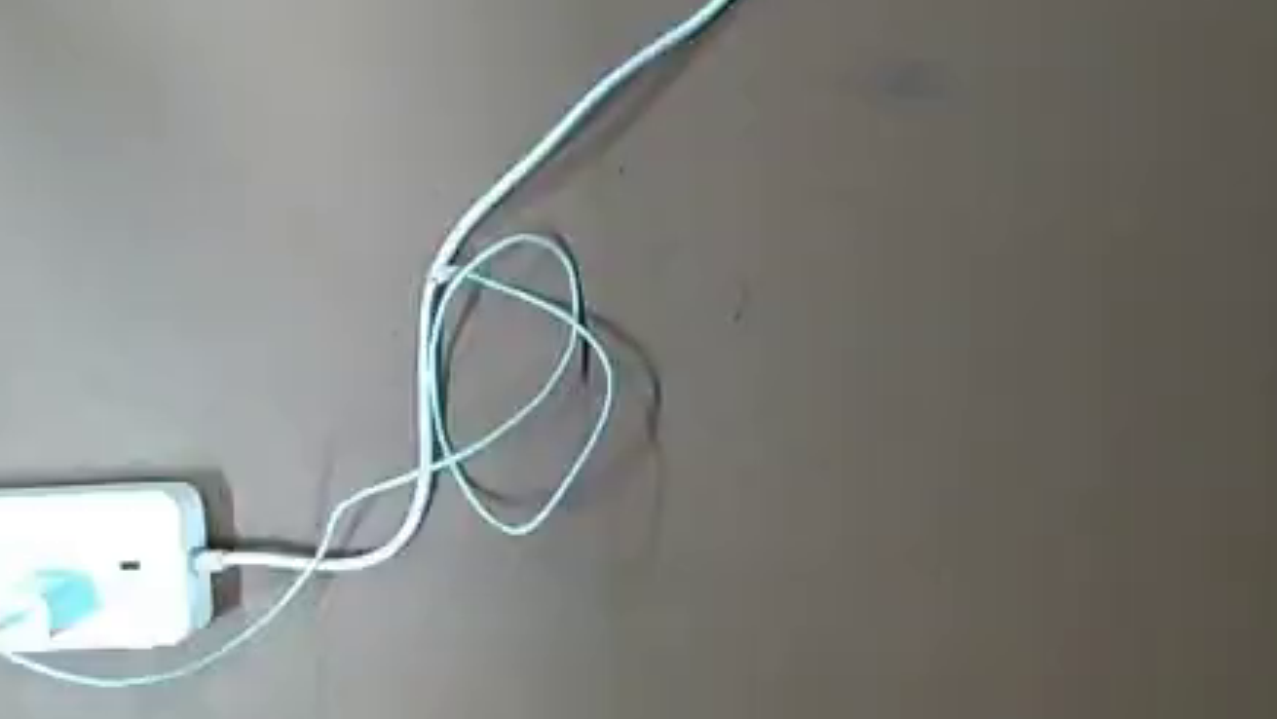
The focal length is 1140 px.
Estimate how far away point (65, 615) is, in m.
0.619
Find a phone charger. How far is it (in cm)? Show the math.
Position in the image: (83, 565)
Opposite edges: (32, 490), (40, 651)
Apparent size = √((40 - 32)² + (651 - 490)²) = 161 px
Actual size ≈ 8.9 cm
Distance = focal length · actual size / apparent size = 1140 · 8.9 / 161 = 63.0 cm
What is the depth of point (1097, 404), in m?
0.625
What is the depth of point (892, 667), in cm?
64.1
